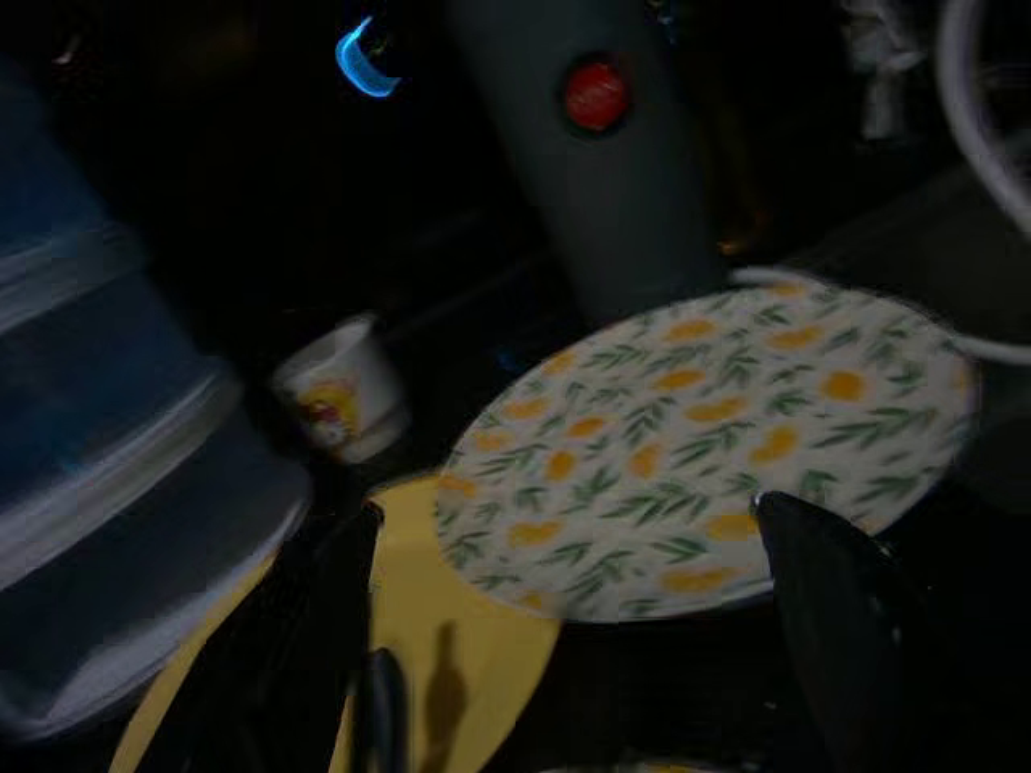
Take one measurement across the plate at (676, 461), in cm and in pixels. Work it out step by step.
True span: about 18.2 cm
Edge pixels: (441, 540), (968, 364)
Apparent span = sqrt((968 - 441)^2 + (540 - 364)^2) = 556 px
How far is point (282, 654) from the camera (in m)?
0.071
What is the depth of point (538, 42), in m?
0.364
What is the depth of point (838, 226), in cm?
47.6
